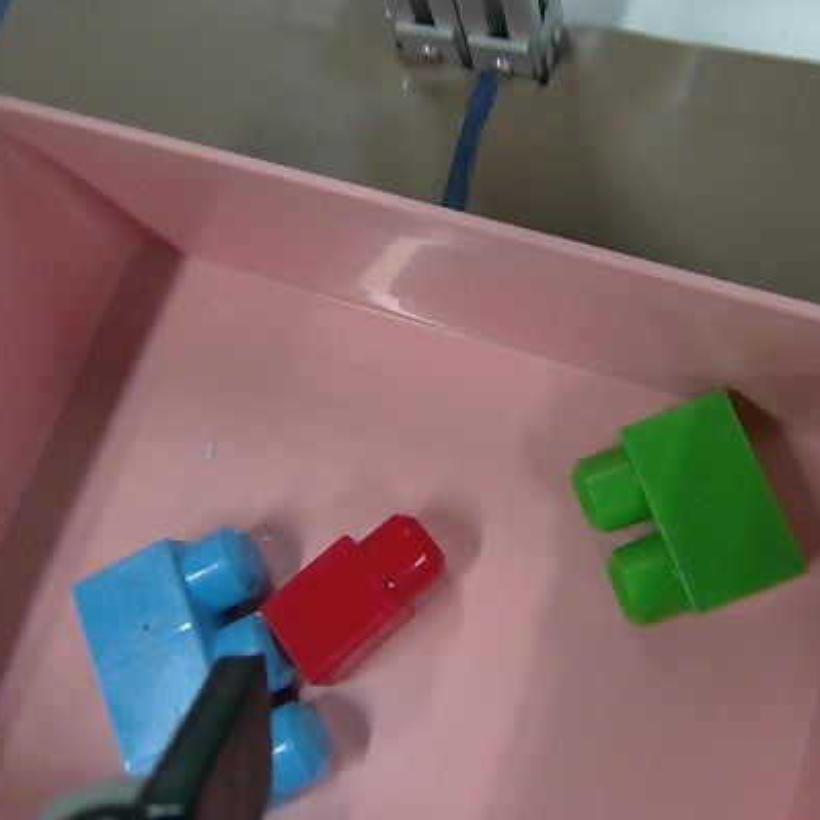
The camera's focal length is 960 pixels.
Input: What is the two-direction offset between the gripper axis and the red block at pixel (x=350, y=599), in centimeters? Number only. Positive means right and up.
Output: -5.6, -4.6
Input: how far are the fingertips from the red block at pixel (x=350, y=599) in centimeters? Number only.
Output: 16.0
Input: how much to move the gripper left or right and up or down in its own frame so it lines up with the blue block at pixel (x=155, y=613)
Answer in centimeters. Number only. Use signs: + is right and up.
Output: -12.3, -5.6
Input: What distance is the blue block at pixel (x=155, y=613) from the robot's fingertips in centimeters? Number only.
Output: 20.5
